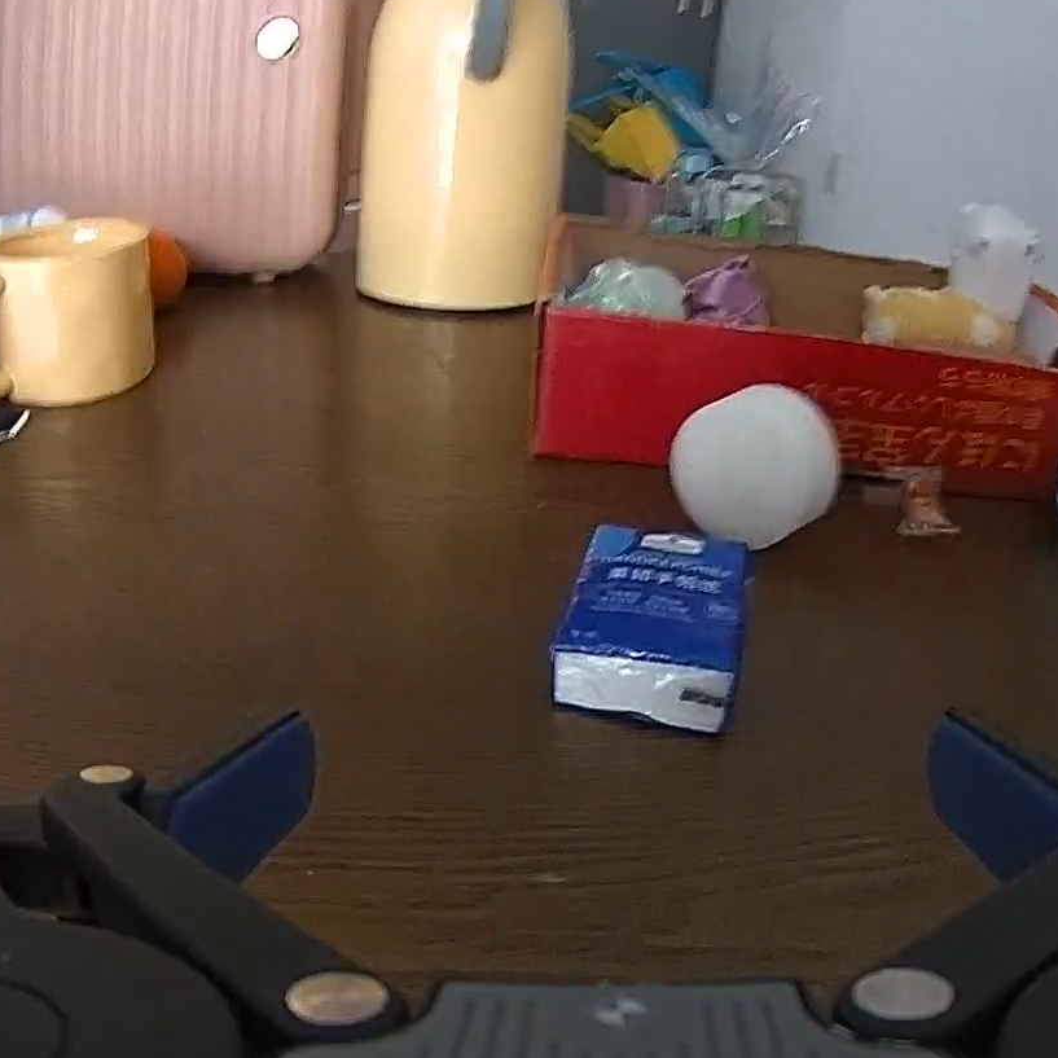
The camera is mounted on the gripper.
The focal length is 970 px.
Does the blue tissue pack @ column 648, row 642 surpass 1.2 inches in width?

Yes

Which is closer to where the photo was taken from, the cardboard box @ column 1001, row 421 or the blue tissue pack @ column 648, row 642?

blue tissue pack

